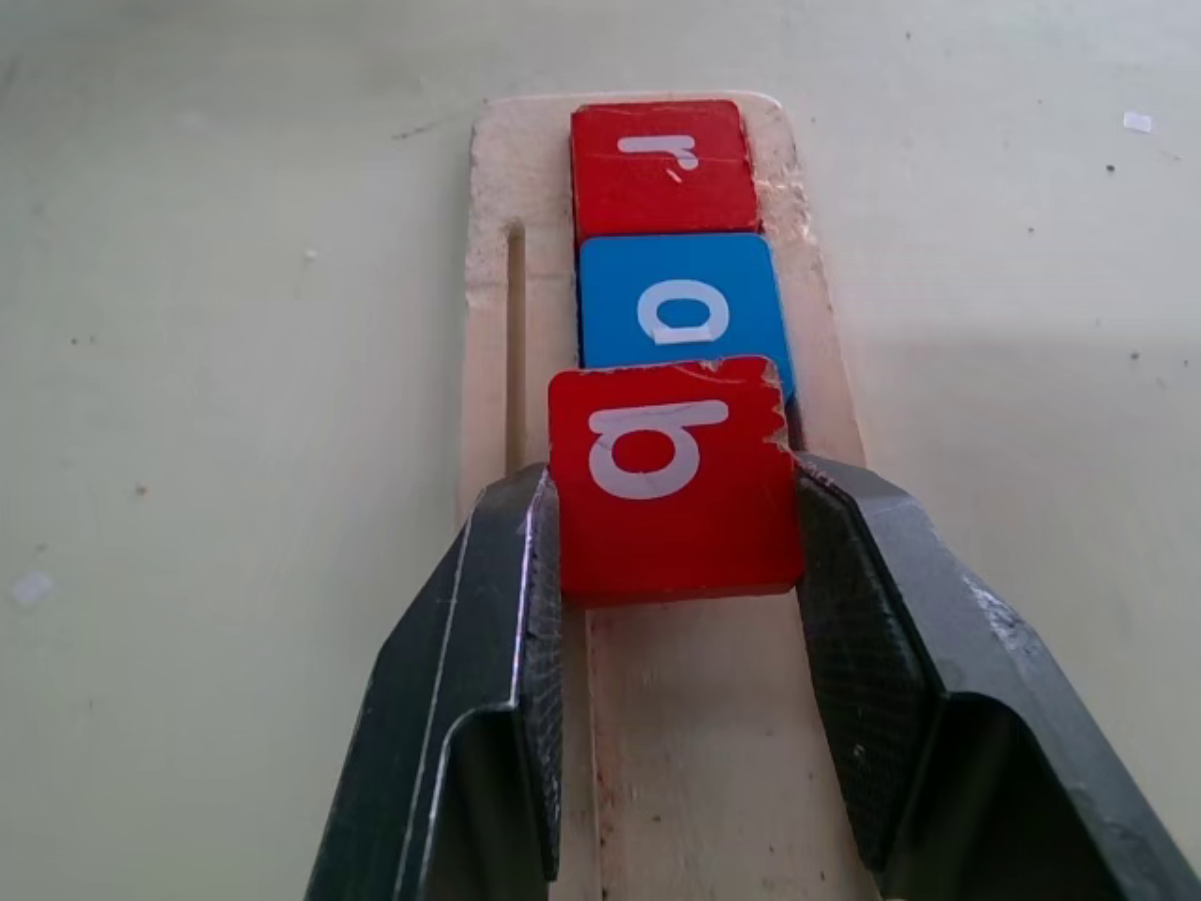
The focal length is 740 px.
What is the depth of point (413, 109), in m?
0.149
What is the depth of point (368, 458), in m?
0.115
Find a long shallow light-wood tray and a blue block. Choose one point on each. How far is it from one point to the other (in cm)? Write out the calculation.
Long shallow light-wood tray: pixel (699, 770), depth ≈ 9.3 cm
Blue block: pixel (665, 299), depth ≈ 11.5 cm
Offset across the image ≈ 6.4 cm
Depth offset = 11.5 - 9.3 = 2.2 cm
Distance = √(offset across the image² + depth offset²) = √(6.4² + 2.2²) = 6.8 cm
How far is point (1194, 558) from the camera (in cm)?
10.7
